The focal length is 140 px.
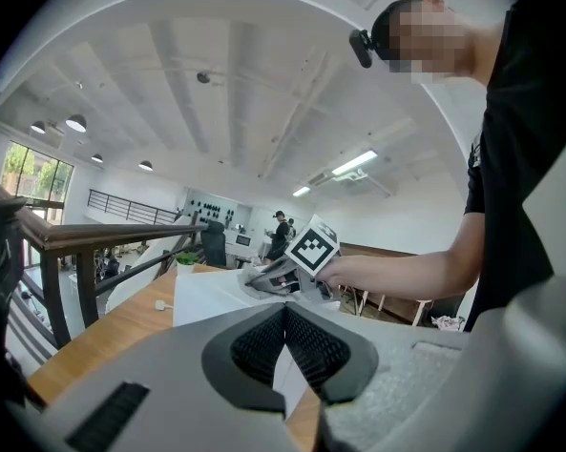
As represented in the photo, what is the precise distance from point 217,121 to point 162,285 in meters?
4.283

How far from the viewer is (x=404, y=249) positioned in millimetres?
2640

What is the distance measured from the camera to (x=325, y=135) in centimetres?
288.6

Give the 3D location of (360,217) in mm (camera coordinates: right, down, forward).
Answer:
(2341, -254, 4051)

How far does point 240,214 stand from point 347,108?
16.637 ft

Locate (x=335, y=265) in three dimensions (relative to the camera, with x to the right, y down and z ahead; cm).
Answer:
(9.3, 7.1, 24.3)

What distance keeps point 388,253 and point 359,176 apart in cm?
195.9

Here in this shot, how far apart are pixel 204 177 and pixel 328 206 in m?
5.123

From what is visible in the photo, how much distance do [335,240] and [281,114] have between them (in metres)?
3.460

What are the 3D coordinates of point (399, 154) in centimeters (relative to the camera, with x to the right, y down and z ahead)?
(237.2, -147.7, 229.8)

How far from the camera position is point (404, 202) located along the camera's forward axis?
9.365 feet

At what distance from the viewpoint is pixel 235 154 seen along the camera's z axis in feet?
15.487

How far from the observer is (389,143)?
2.147m

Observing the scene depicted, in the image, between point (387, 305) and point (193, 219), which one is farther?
point (193, 219)

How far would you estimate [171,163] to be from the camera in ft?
15.837

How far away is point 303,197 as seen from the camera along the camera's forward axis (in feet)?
19.747

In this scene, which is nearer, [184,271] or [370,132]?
[184,271]

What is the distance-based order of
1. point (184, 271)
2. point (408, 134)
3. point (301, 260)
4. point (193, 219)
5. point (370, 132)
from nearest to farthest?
1. point (301, 260)
2. point (184, 271)
3. point (408, 134)
4. point (370, 132)
5. point (193, 219)

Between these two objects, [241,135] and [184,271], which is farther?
[241,135]

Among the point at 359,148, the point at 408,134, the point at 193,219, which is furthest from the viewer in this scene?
the point at 193,219

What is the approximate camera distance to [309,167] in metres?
4.373

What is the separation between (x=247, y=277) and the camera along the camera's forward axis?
294 millimetres

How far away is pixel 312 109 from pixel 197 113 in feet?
9.888
